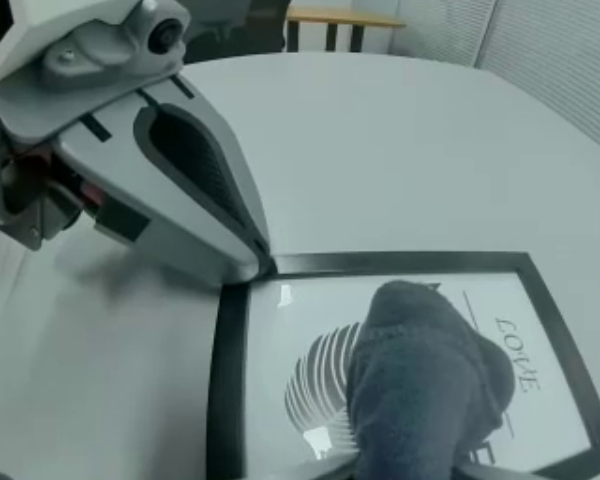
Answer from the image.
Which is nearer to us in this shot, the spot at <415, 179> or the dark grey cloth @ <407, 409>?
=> the dark grey cloth @ <407, 409>
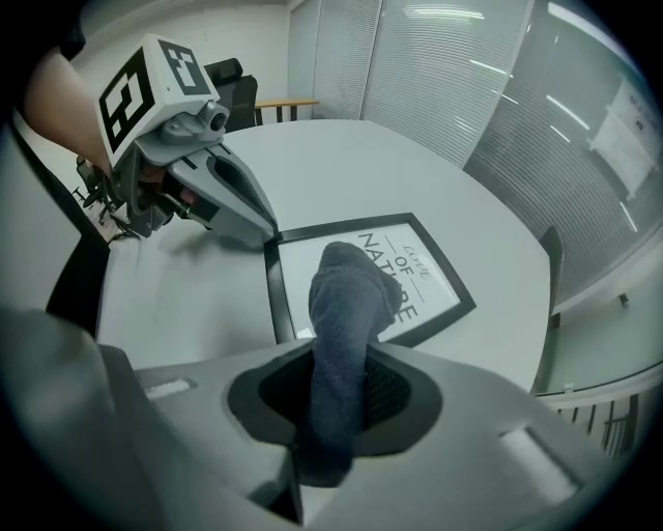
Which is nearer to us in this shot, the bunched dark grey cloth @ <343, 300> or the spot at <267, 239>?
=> the bunched dark grey cloth @ <343, 300>
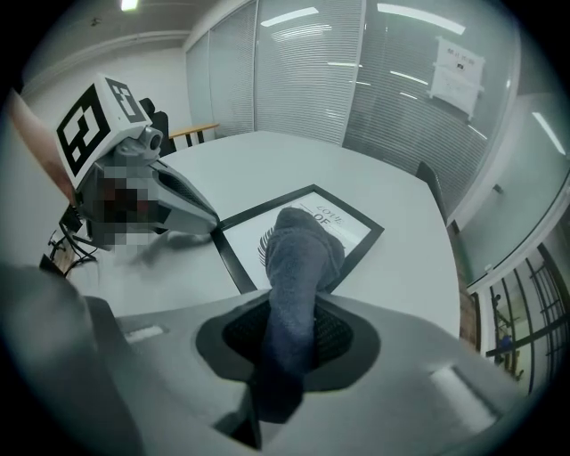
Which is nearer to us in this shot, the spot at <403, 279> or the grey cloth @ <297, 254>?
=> the grey cloth @ <297, 254>
